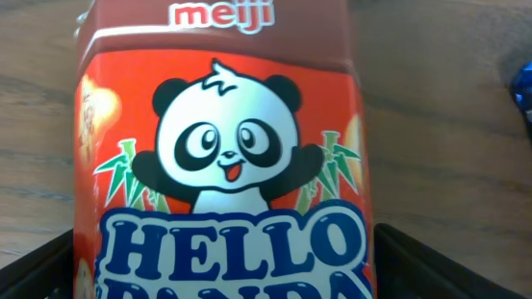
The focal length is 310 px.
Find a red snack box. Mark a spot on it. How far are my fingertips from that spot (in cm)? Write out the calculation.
Where the fingertips would meet: pixel (226, 250), depth ≈ 9.5 cm
Red snack box: pixel (222, 225), depth ≈ 6.3 cm
Forward = object depth − fingertip depth = 6.3 − 9.5 = -3.2 cm
Right of the fingertips ≈ -0.1 cm
Down from the fingertips ≈ -1.7 cm
Distance = √(forward² + right² + down²) = √((-3.2)² + (-0.1)² + (-1.7)²) = 3.6 cm
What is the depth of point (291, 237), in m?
0.063
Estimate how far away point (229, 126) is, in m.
0.066
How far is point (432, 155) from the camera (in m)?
0.114
